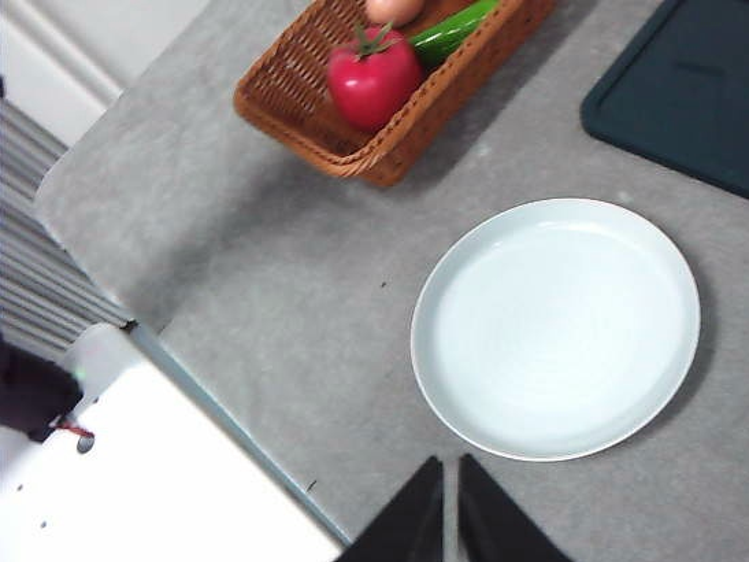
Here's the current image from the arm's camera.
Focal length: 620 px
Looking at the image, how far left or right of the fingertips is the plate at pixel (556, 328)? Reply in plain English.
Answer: About 0.071 m to the right.
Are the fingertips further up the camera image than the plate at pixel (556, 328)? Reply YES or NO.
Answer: NO.
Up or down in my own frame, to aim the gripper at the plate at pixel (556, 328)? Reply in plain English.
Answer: Go down.
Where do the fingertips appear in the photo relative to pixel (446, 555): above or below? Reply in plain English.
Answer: The fingertips appear above pixel (446, 555) in the photo.
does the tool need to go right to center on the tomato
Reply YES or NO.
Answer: NO
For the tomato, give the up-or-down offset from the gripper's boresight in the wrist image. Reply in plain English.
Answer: You need 0.078 m up.
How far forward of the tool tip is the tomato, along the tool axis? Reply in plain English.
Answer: Roughly 0.396 m ahead of the tips.
